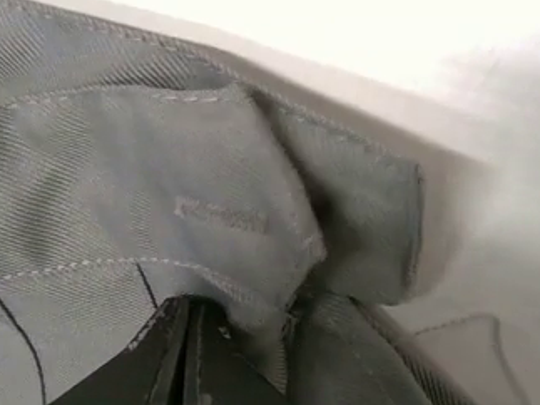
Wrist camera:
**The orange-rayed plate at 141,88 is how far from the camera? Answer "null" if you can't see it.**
null

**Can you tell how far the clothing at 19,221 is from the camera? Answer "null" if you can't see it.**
16.9 centimetres

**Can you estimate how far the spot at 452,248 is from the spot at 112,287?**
8.9 centimetres

